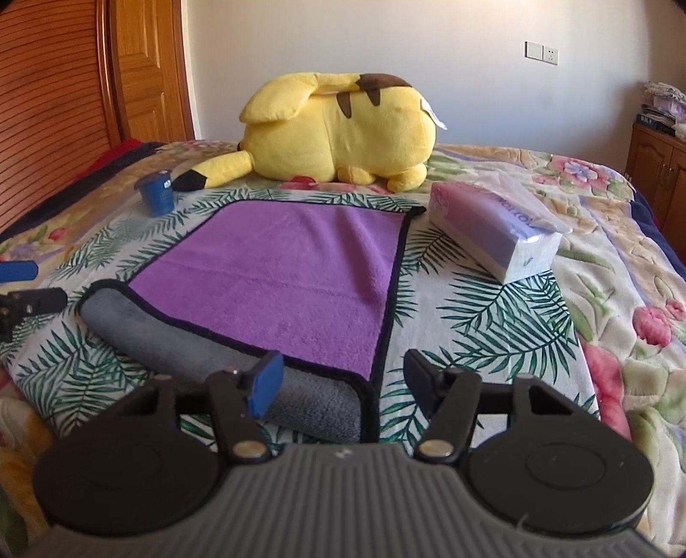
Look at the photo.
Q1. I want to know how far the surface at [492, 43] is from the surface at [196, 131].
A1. 1704 mm

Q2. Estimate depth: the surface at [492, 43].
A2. 1018 mm

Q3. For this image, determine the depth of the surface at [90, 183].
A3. 582 mm

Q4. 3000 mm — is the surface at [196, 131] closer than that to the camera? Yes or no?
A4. yes

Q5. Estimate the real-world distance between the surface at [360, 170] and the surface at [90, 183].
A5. 673 mm

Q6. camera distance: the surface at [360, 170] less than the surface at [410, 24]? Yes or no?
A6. yes

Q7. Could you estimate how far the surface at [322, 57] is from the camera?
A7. 1278 mm

